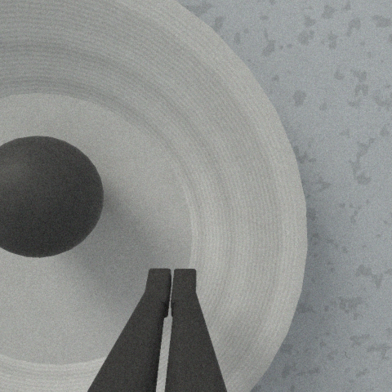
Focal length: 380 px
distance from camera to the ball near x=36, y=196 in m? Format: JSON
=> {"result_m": 0.11}
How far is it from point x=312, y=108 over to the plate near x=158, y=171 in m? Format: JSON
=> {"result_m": 0.06}
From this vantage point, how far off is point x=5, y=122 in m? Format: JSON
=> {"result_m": 0.14}
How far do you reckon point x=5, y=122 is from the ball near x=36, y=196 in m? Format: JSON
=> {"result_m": 0.05}
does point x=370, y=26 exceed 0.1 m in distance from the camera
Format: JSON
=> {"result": true}
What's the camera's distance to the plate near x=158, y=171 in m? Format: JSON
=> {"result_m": 0.15}
